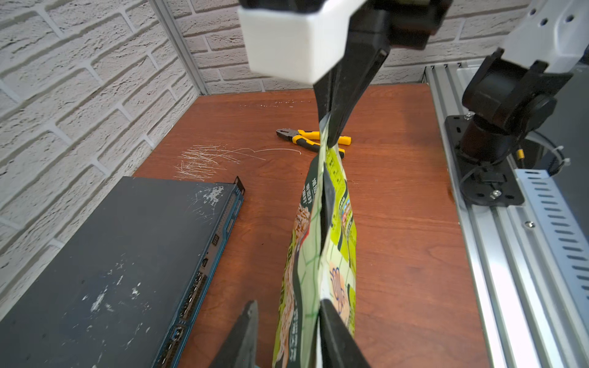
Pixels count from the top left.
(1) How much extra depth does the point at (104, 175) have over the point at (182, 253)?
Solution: 182 mm.
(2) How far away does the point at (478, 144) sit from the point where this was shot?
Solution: 333 mm.
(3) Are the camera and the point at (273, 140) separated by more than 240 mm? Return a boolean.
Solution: True
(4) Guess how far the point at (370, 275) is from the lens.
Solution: 292 mm.
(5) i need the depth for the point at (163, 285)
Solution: 292 mm.
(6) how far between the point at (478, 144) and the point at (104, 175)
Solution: 769 mm.
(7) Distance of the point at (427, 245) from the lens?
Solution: 301 mm.
